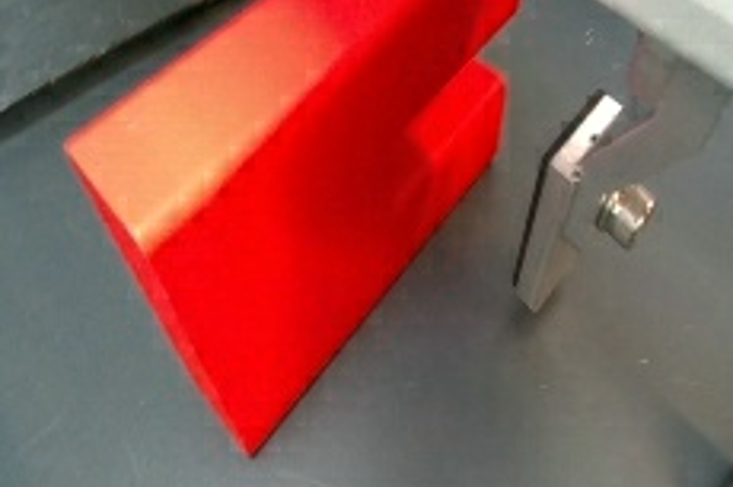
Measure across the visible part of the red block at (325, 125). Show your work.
Actual size ≈ 6.6 cm
Edges: (245, 15), (416, 249)
Apparent size = √((416 − 245)² + (249 − 15)²) = 290 px
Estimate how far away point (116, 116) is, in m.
0.08
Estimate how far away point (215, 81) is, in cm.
8.4
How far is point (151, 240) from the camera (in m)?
0.07
